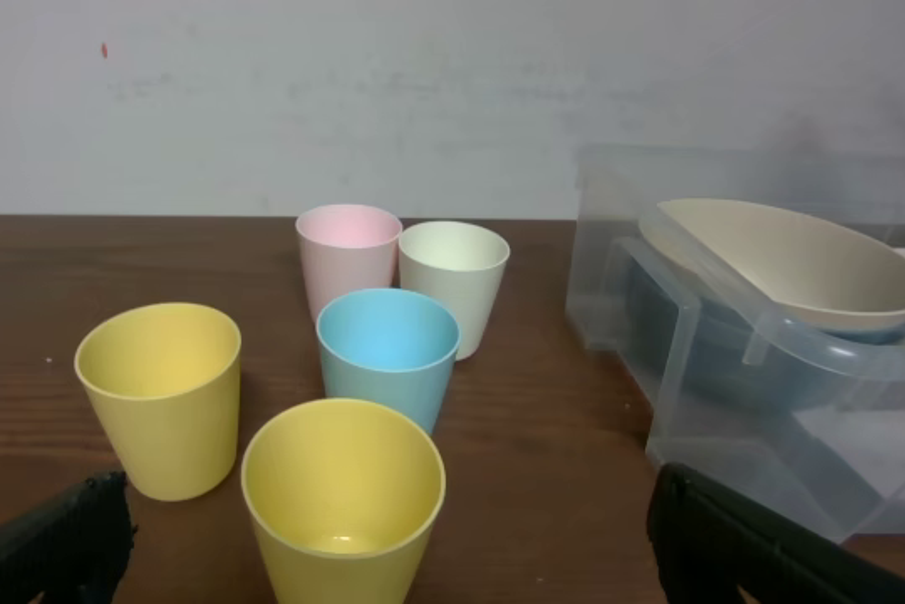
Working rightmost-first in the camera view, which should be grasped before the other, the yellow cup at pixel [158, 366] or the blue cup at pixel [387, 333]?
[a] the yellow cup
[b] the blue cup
b
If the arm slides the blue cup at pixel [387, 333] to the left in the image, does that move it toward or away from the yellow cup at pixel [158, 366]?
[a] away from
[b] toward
b
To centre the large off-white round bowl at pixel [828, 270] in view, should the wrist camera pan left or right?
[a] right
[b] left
a
